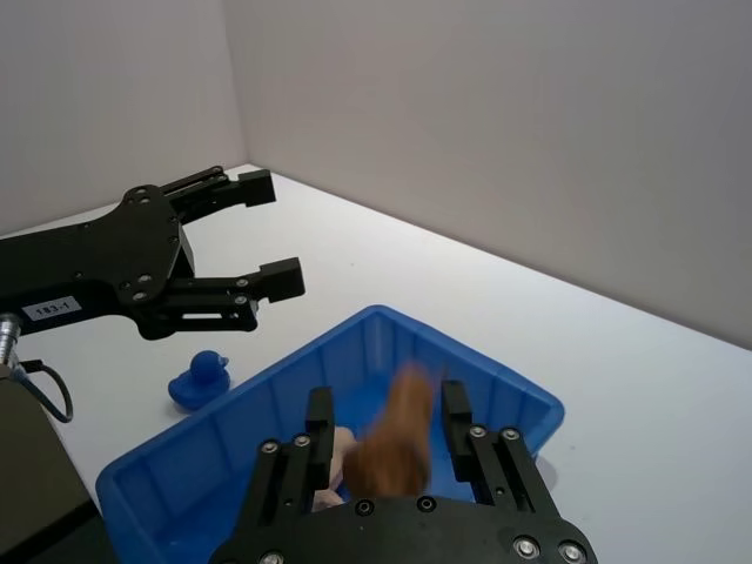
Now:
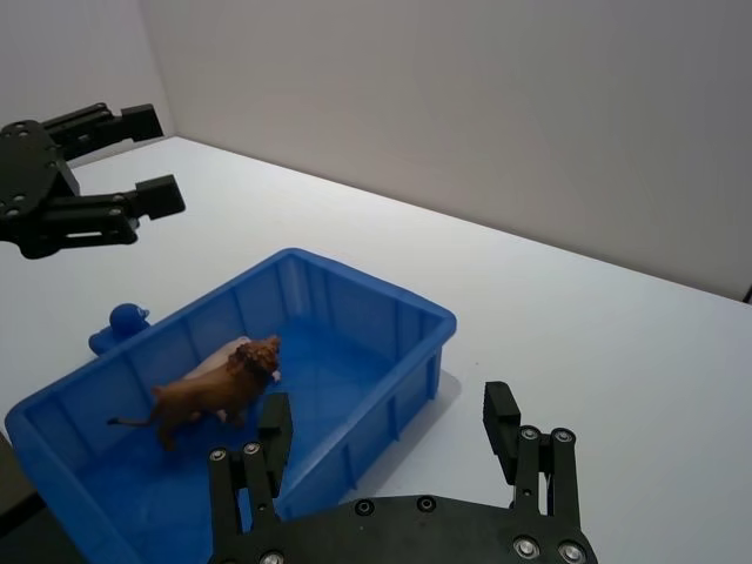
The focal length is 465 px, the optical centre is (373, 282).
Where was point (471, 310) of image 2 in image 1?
[563, 383]
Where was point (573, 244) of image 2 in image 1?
[673, 313]
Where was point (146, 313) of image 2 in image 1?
[225, 361]
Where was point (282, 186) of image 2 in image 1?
[355, 223]
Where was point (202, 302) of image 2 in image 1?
[289, 362]
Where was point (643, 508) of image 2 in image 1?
out of view
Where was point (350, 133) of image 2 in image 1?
[430, 175]
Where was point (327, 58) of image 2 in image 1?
[413, 100]
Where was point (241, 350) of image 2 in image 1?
hidden
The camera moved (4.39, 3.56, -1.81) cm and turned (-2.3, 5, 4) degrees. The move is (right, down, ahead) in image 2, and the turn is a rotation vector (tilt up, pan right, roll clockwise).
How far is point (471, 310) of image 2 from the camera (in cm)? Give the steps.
Same point in image 1: (563, 383)
Lens distortion: small
With the camera's turn undone = (563, 383) rotated by (2.3, -5, -4) degrees = (522, 349)
Shift in x = 522 - 471 = 51 px
Pixels from centre = 522 - 373 = 149 px
Depth = (focal length * move right - pixels from centre * move ahead) / shift = (465 * 4.39 - 149 * (-1.81)) / 51 = (2041.35 - (-269.69)) / 51 = 2311.04 / 51 = 45.3 cm
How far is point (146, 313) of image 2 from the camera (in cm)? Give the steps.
Same point in image 1: (225, 361)
Lens distortion: small
With the camera's turn undone = (225, 361) rotated by (2.3, -5, -4) degrees = (186, 356)
Shift in y = 356 - 313 = 43 px
Pixels from centre = 356 - 282 = 74 px
Depth = (focal length * move down - pixels from centre * move ahead) / shift = (465 * 3.56 - 74 * (-1.81)) / 43 = (1655.4 - (-133.94)) / 43 = 1789.34 / 43 = 41.6 cm
